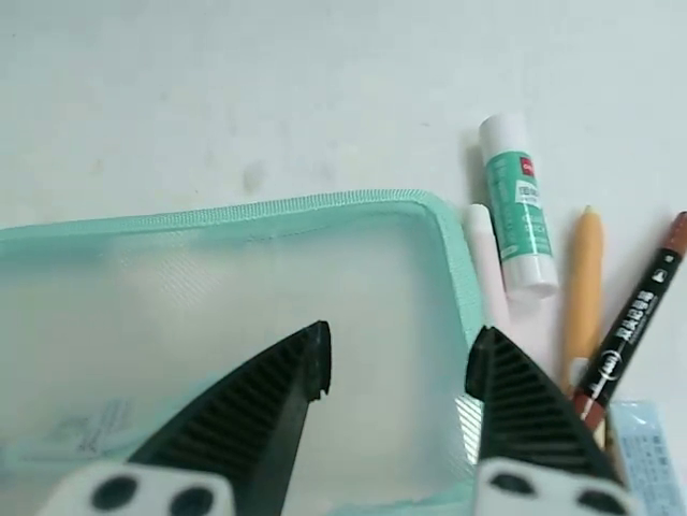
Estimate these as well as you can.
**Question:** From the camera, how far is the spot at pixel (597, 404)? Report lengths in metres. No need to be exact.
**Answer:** Roughly 0.17 m

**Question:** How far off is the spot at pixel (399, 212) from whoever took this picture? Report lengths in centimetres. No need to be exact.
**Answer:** Roughly 22 cm

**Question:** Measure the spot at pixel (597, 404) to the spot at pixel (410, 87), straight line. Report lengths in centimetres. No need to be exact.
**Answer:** Roughly 17 cm

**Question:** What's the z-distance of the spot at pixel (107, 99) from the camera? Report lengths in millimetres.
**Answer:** Roughly 252 mm

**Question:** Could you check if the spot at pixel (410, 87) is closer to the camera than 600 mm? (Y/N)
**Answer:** Y

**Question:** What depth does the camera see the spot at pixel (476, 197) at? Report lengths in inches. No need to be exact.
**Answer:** Roughly 9 in

